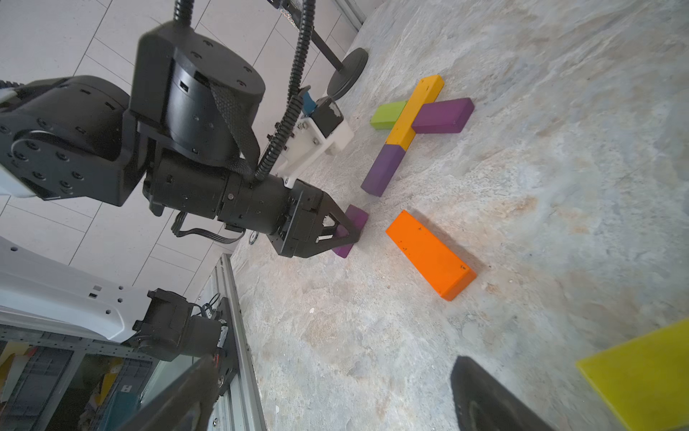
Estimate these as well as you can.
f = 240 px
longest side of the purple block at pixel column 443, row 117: 62 mm
